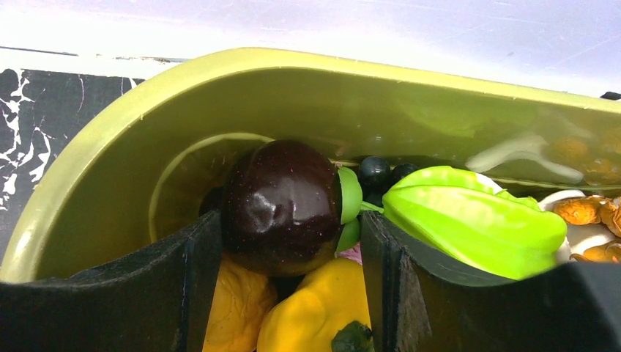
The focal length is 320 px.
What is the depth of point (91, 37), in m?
0.236
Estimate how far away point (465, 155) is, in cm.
17.6
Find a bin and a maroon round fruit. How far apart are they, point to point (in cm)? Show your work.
Bin: at (247, 97), depth ≈ 10.7 cm
Maroon round fruit: at (281, 199), depth ≈ 12.7 cm
Difference in the image plane ≈ 3.7 cm
Depth difference = 12.7 − 10.7 = 2.0 cm
Straight-line distance = √(difference in the image plane² + depth difference²) = √(3.7² + 2.0²) = 4.2 cm
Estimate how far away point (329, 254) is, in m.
0.141
